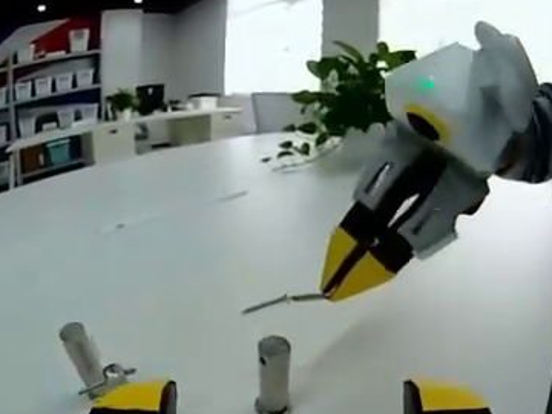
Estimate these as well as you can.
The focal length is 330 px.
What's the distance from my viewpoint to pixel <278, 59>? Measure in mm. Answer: Estimated at 3635 mm.
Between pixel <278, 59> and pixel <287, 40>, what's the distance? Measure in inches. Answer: Best guess: 10.3 in.
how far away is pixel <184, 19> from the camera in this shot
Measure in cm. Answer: Around 499.0 cm.
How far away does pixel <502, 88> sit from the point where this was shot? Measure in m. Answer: Maybe 0.117 m.
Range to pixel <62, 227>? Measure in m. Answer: That's 0.490 m.
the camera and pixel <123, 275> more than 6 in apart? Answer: yes
